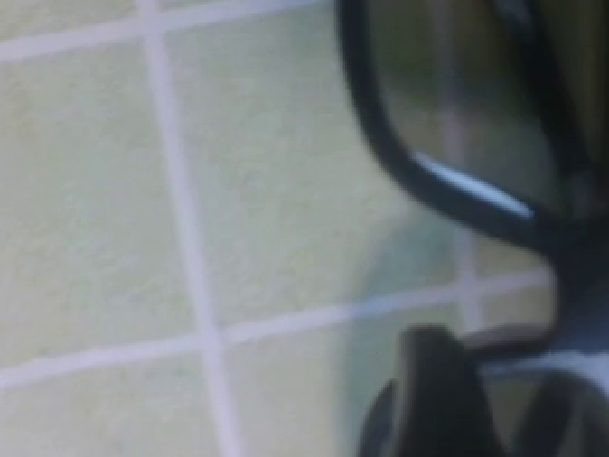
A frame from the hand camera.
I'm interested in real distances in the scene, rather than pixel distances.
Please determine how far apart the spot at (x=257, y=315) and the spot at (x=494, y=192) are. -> About 1.6 inches.
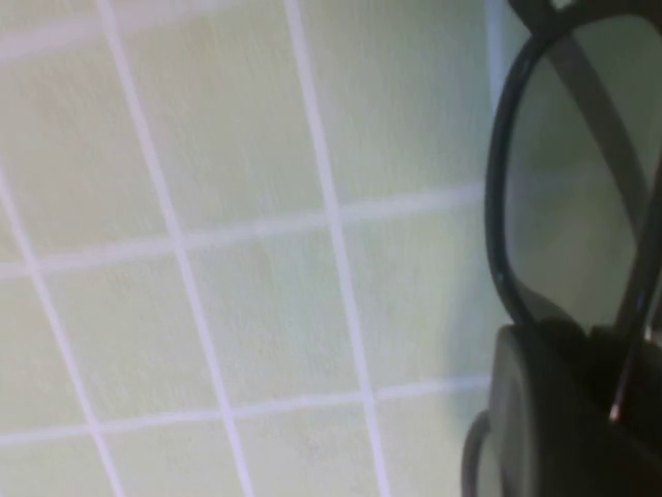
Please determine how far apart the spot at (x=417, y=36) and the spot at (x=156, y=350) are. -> About 4.2 inches.
